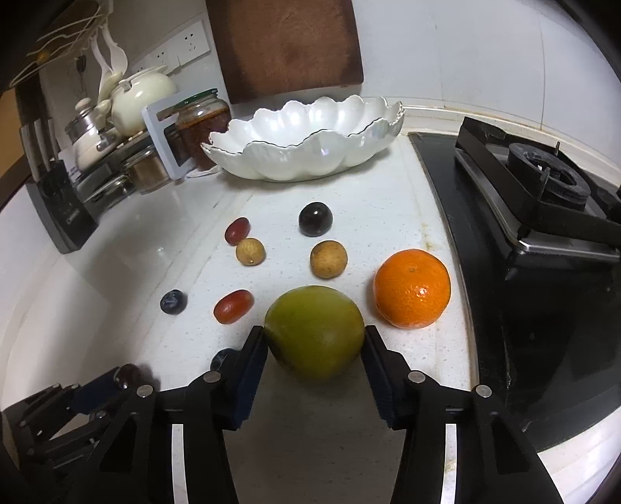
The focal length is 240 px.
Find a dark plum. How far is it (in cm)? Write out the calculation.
Location: (315, 219)
Opposite edges: (315, 202), (315, 237)
Apparent size = 237 - 202 = 35 px
Actual size ≈ 2.9 cm
Depth = focal length · actual size / apparent size = 240 · 2.9 / 35 = 19.9 cm
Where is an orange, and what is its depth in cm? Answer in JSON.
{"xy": [412, 289], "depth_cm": 11.2}
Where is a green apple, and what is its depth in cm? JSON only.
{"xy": [315, 332], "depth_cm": 9.5}
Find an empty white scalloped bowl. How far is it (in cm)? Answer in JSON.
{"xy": [307, 140], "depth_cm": 19.3}
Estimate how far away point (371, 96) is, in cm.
36.3
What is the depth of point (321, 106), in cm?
37.8
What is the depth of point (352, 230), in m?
0.20
